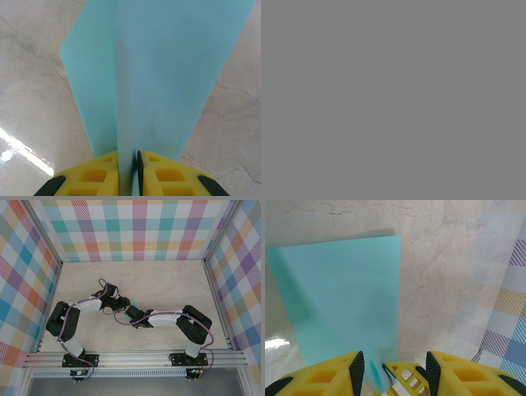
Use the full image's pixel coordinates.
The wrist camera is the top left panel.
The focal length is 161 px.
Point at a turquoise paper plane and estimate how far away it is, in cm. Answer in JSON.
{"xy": [163, 61], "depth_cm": 10.0}
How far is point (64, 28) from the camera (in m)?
0.092
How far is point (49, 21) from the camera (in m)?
0.091
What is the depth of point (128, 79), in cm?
9.6
